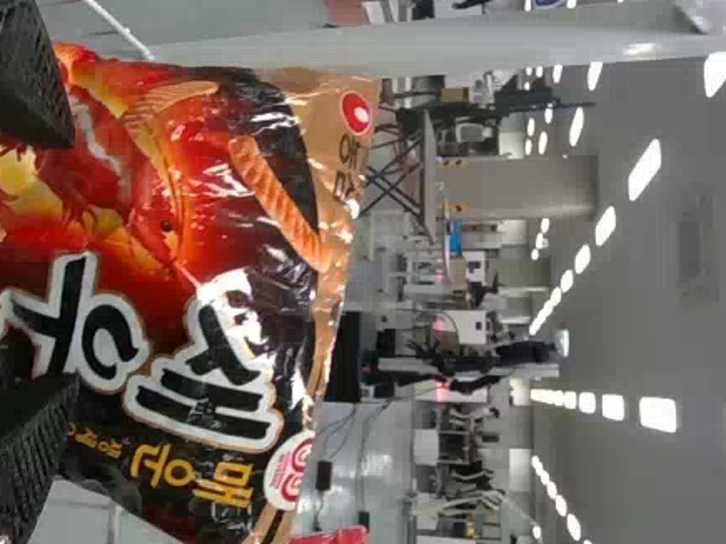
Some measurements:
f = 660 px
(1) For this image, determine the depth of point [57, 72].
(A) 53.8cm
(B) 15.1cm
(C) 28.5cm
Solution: B
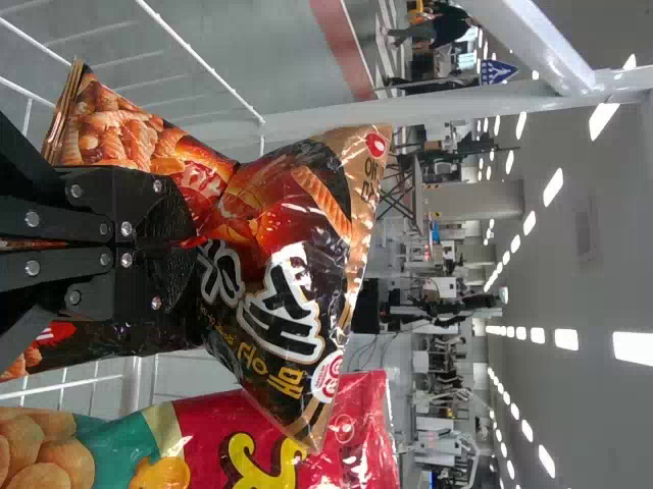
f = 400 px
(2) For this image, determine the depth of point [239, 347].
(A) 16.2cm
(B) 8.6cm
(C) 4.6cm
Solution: A
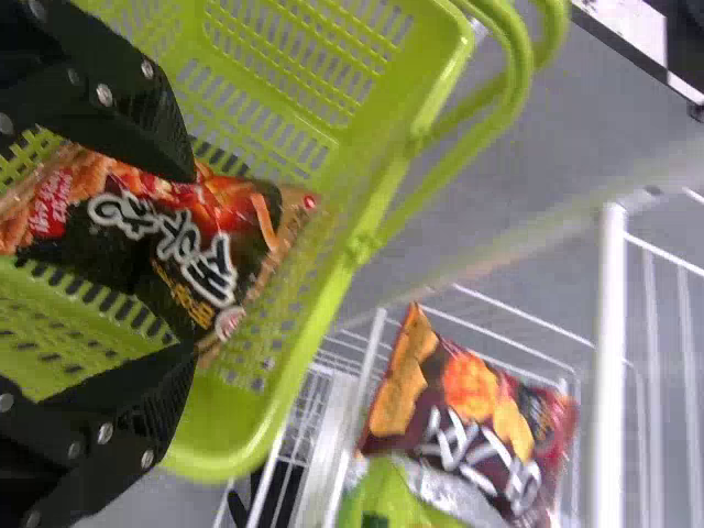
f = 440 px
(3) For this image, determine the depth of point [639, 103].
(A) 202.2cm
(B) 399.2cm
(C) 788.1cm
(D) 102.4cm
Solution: A
